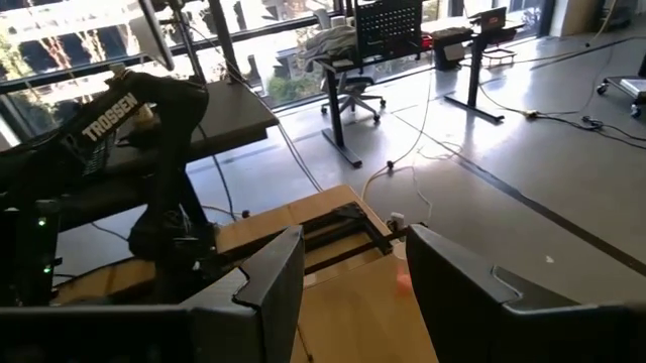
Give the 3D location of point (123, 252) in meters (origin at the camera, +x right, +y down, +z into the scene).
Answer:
(-0.478, 0.166, 0.751)

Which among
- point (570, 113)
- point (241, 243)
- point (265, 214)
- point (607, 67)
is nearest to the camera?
point (241, 243)

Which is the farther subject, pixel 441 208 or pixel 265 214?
pixel 441 208

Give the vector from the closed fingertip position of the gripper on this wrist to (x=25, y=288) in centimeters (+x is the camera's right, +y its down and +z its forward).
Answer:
(-34.2, 9.9, 24.3)

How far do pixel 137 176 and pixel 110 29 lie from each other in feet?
9.25

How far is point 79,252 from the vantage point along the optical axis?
0.77 m

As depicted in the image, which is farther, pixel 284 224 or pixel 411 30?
pixel 411 30

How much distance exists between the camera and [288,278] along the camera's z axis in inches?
3.02

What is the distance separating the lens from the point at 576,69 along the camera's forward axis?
3566 mm

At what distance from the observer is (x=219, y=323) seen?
3.9 cm

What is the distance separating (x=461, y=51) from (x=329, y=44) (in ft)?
7.64

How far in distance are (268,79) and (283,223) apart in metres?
3.13

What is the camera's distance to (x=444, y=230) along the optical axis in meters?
1.87

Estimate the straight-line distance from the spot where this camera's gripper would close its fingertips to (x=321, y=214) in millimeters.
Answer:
660

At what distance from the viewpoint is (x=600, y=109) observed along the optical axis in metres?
2.74

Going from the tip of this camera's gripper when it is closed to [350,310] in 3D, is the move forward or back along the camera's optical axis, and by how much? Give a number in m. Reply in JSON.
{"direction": "forward", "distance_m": 0.272}

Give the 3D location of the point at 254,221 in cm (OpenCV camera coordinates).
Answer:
(-17.9, 9.6, 78.4)

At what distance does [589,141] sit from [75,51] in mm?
4322

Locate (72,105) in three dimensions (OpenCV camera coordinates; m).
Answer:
(-2.435, -0.717, 3.053)

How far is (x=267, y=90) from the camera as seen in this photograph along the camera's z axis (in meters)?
3.63

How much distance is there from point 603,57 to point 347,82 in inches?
122.40

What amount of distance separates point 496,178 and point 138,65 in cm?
326.4

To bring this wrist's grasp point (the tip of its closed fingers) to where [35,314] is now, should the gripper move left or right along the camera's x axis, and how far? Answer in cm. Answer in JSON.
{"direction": "left", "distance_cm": 4.1}

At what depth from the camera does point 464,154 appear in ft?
8.16

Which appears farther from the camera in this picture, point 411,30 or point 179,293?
point 411,30

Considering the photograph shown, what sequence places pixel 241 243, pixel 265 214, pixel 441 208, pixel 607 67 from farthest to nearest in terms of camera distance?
pixel 607 67, pixel 441 208, pixel 265 214, pixel 241 243

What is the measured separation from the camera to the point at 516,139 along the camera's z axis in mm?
2555
